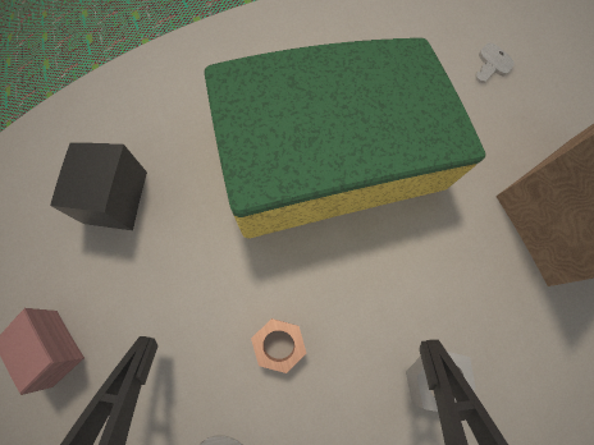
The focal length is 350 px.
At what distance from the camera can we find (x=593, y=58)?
20.8 centimetres

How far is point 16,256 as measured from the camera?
5.53 inches

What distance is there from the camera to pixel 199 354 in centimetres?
13.4

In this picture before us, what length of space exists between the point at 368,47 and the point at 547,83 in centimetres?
15.8

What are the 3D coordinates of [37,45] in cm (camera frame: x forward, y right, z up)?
(100.0, -104.5, 72.0)

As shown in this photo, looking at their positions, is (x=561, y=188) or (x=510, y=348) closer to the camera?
(x=561, y=188)

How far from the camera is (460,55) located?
187mm

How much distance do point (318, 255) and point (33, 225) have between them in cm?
14.7

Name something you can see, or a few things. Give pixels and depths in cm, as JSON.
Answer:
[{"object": "key", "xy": [493, 62], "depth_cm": 18.4}, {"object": "nut", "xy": [278, 363], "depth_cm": 12.6}, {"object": "cube", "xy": [100, 184], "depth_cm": 12.2}, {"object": "sponge", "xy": [336, 131], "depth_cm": 12.1}]

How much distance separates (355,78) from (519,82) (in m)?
0.141

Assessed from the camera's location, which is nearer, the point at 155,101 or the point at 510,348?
the point at 510,348

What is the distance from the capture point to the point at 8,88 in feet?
3.092

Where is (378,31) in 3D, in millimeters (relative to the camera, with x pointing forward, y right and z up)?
(187, 48, 118)

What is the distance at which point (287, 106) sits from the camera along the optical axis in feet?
0.404

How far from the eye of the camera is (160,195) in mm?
152

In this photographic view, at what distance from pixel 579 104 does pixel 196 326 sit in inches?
11.35

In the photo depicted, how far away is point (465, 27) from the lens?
196 mm
